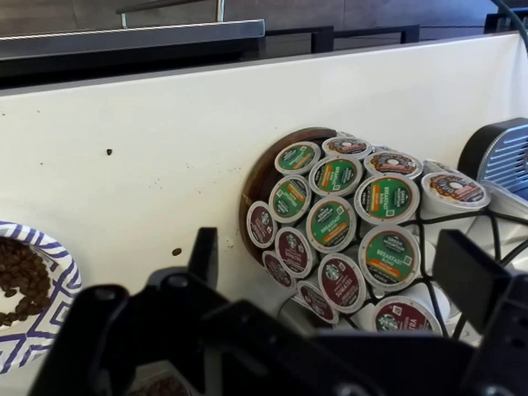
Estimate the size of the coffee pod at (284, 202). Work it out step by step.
Actual span ≈ 4.6 cm
Edges: (270, 211), (308, 188)
Span in the image = √((308 - 270)² + (211 - 188)²) = 44 px
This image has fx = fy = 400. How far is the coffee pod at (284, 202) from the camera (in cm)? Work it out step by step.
Depth = focal length · actual span / span in the image = 400 · 4.6 / 44 = 41.8 cm
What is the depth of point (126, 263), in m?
0.430
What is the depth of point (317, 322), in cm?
53.4
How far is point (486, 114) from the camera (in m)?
0.640
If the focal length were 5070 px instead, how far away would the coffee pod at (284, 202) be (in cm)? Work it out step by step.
Depth = focal length · actual span / span in the image = 5070 · 4.6 / 44 = 530.0 cm
